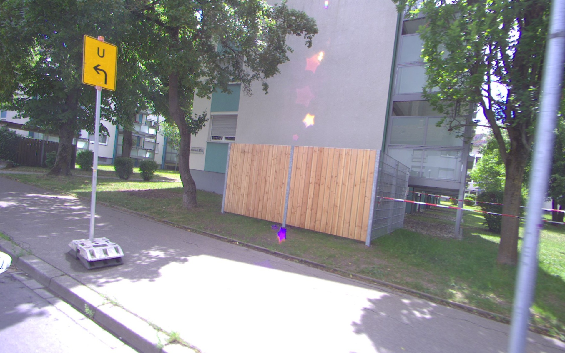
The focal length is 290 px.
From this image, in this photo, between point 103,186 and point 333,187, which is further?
point 103,186

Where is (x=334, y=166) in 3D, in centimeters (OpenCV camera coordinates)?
(112, -38, 650)

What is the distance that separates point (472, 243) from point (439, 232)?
1722 mm

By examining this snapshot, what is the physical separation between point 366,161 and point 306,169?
1.43 metres

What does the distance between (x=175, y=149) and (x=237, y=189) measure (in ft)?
91.2

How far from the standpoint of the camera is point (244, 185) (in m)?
7.84

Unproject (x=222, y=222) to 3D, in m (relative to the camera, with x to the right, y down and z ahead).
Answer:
(-1.55, 0.91, 7.25)

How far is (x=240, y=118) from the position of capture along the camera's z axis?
1300 centimetres

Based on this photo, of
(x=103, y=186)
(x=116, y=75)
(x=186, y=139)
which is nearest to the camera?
(x=116, y=75)

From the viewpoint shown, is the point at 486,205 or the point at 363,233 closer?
the point at 363,233

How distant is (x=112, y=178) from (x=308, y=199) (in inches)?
514

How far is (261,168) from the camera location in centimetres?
758

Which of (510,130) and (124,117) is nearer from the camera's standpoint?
(510,130)

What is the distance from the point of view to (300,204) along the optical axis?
691 centimetres

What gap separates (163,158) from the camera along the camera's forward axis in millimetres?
38020

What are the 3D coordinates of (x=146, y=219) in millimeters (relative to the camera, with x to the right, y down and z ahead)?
(-3294, 818, 6953)

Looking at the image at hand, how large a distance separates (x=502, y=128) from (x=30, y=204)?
10977mm

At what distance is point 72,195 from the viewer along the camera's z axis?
9.16 metres

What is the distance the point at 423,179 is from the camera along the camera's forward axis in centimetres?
929

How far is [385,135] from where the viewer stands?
9.77 meters

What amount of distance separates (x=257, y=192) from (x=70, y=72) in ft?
20.6

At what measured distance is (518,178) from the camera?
557cm

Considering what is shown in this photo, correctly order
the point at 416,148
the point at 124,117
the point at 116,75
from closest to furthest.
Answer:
the point at 116,75
the point at 416,148
the point at 124,117
